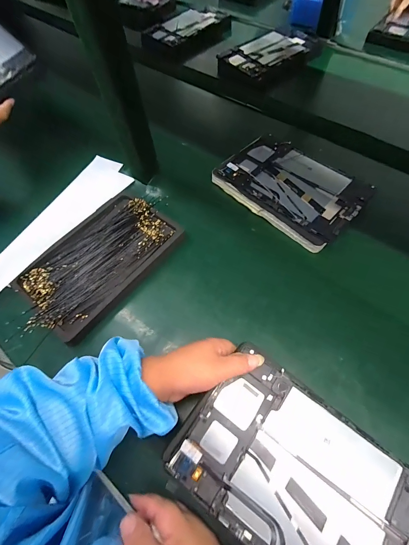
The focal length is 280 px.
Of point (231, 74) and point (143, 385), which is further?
point (231, 74)

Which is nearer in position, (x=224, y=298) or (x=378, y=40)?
(x=224, y=298)

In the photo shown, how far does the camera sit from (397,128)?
3.384 ft

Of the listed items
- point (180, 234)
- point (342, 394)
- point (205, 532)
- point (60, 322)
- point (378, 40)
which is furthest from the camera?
point (378, 40)

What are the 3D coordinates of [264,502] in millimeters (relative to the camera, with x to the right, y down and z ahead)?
(58, 222, 269)

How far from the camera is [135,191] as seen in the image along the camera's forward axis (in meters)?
0.53

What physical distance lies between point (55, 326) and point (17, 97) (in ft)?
1.38

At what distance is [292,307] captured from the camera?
41.4 cm

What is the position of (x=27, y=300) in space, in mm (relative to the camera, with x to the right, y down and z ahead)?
(-263, 42, 413)

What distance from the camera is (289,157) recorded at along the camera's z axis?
1.746 feet

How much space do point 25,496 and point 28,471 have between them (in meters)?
0.02

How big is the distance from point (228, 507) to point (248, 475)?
33 millimetres

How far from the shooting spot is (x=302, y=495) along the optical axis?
273mm

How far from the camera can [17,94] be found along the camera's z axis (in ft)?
1.62

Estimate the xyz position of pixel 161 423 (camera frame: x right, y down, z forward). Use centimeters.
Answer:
(-4.3, 15.2, 28.1)

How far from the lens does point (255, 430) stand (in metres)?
0.29

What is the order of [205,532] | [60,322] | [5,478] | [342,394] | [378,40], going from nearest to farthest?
[5,478] < [205,532] < [342,394] < [60,322] < [378,40]

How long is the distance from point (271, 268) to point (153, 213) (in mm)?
222

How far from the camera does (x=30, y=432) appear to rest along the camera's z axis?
0.24 meters

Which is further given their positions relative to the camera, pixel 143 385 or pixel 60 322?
pixel 60 322

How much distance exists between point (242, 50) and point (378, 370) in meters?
0.81

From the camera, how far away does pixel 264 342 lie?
0.38 metres

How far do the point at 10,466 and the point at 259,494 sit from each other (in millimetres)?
220
